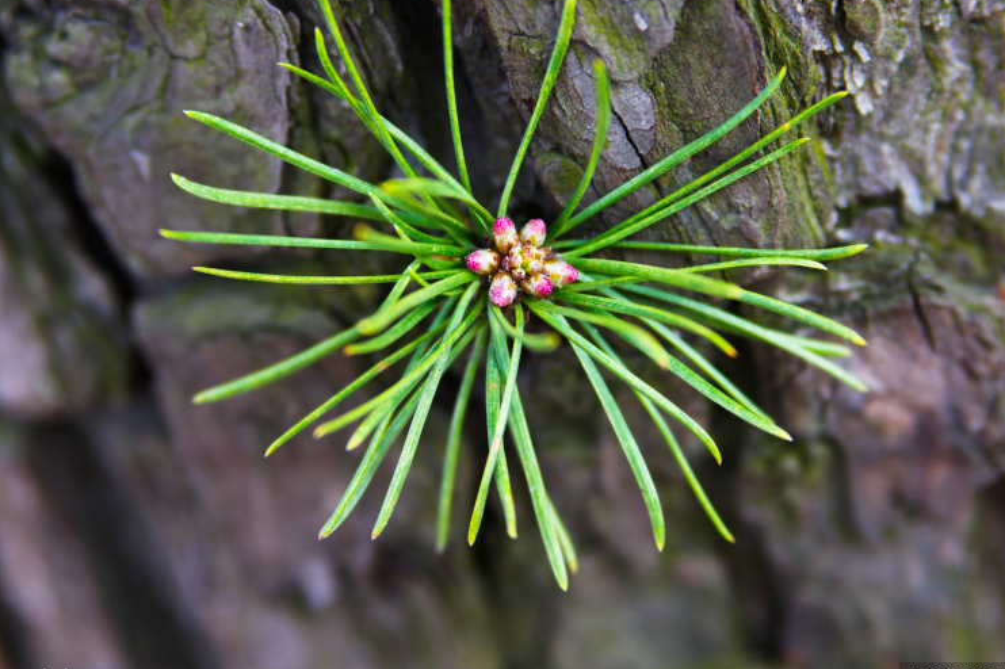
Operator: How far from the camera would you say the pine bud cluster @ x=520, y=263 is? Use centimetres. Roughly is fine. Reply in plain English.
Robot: Estimated at 10 cm.
